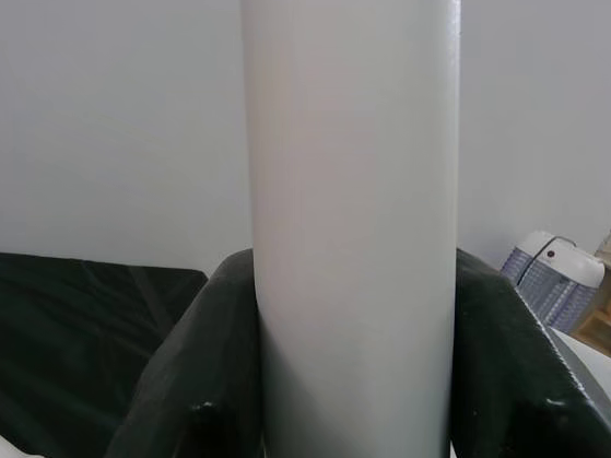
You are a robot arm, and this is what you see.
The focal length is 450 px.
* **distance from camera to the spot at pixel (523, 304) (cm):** 6
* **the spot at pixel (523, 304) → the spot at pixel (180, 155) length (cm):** 47
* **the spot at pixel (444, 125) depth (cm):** 7
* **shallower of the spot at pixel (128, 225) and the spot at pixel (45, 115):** spot at pixel (45, 115)
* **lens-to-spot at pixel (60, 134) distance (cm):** 42
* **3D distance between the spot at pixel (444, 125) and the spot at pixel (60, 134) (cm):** 44
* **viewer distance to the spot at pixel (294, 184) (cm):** 6
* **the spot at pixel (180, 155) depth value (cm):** 50
